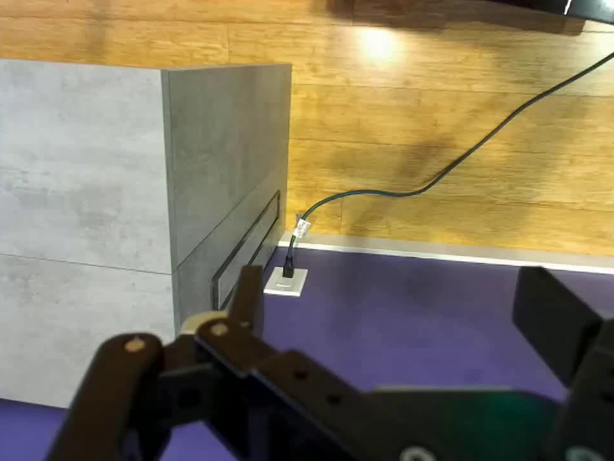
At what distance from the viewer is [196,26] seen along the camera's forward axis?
1.092 metres

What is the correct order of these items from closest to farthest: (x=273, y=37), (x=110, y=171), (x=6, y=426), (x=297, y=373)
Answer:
(x=297, y=373) → (x=110, y=171) → (x=6, y=426) → (x=273, y=37)

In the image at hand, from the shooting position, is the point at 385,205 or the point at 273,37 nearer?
the point at 273,37

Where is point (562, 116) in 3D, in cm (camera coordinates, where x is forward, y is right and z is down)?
(108.5, 58.6, -26.2)

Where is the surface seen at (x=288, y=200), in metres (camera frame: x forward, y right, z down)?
(1.231, -0.048, -0.080)

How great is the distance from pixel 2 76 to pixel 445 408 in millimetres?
524

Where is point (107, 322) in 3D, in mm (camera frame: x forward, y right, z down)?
(552, -236, 109)

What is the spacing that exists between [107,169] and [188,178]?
9.0 centimetres

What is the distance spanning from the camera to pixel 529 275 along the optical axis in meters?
0.151

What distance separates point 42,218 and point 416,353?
0.588 meters

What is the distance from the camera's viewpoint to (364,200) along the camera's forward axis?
1.219 meters

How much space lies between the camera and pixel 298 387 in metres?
0.089

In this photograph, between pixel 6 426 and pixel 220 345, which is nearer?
pixel 220 345

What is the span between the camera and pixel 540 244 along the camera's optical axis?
1.202 meters

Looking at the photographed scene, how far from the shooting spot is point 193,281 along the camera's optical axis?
59.1cm

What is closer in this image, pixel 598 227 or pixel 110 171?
pixel 110 171

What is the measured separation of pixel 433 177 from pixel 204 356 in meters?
1.116

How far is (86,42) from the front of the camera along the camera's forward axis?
1135mm

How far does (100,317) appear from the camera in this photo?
0.550m

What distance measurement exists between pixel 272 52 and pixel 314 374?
1.100 meters

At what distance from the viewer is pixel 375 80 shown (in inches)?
43.11

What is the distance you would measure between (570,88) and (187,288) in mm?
966

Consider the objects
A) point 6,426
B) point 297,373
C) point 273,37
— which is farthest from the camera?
point 273,37
